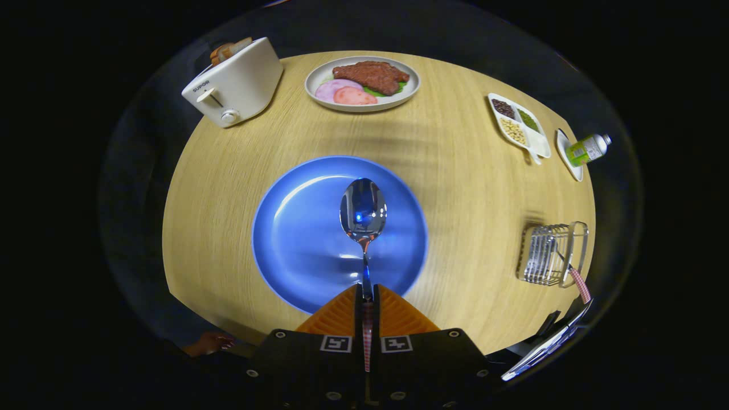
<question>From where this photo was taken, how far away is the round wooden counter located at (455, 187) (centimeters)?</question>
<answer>The camera is 23.3 cm from the round wooden counter located at (455, 187).</answer>
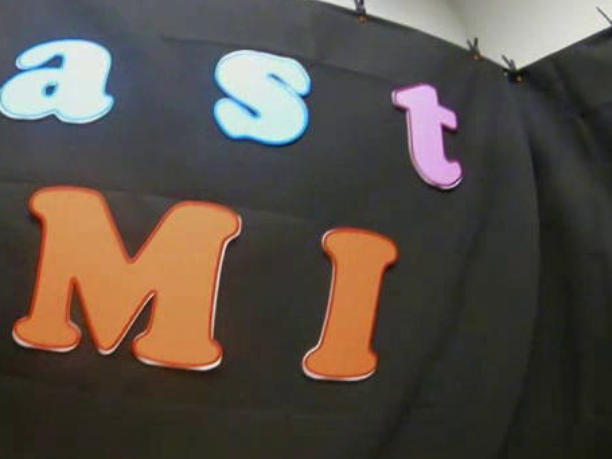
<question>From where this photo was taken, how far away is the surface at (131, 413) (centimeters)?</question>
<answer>The camera is 63.3 cm from the surface at (131, 413).</answer>
